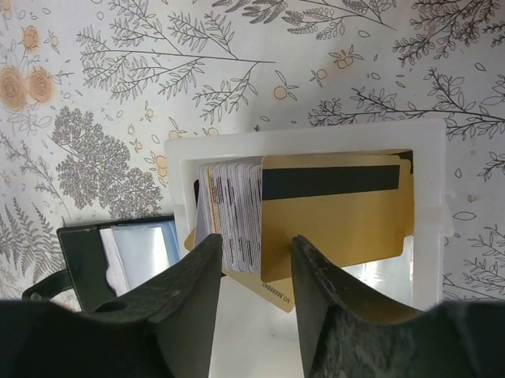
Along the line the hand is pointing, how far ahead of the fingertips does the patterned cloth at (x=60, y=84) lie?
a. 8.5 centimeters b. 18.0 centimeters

b. 18.0 centimeters

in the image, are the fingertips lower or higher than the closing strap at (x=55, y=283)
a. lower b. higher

b. higher

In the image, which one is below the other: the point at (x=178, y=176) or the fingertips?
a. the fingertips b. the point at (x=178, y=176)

a. the fingertips

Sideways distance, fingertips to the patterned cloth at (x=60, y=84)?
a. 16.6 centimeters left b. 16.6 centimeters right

a. 16.6 centimeters left

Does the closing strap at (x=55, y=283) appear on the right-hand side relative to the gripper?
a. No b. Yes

a. No

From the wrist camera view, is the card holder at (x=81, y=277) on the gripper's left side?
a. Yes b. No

a. Yes

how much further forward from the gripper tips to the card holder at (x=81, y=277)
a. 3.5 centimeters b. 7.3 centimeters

b. 7.3 centimeters

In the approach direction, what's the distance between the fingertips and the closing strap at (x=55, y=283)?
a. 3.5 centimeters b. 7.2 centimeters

b. 7.2 centimeters

